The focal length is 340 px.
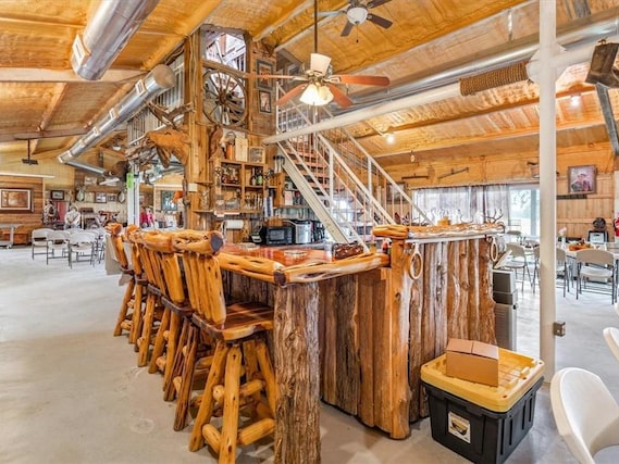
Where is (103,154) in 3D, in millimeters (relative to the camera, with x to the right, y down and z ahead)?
(-9658, -3638, 16472)

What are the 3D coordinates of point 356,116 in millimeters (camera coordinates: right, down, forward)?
(655, -1601, 4721)

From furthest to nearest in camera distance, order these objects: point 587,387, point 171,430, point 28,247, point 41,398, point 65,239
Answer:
point 28,247 → point 65,239 → point 41,398 → point 171,430 → point 587,387

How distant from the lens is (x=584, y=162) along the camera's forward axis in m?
7.32

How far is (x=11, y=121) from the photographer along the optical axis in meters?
8.80

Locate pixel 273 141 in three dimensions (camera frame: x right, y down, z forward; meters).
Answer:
(-0.66, -1.69, 6.43)

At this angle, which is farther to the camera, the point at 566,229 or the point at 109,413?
the point at 566,229

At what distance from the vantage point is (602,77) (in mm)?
2570

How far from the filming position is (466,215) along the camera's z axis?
355 inches

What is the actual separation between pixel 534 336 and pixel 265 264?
367 centimetres

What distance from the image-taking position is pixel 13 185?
14.6 meters

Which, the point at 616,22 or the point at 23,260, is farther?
the point at 23,260

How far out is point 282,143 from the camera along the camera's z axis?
21.8 feet

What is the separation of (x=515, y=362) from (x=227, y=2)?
620cm

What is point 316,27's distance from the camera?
411 cm

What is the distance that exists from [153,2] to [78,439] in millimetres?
3402

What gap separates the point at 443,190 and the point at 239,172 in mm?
5965

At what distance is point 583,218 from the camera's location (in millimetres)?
7372

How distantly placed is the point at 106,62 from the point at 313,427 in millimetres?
4367

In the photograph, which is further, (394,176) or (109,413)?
(394,176)

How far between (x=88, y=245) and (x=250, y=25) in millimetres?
7437

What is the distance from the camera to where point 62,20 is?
3.85 meters

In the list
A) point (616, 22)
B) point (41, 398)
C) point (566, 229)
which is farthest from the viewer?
point (566, 229)
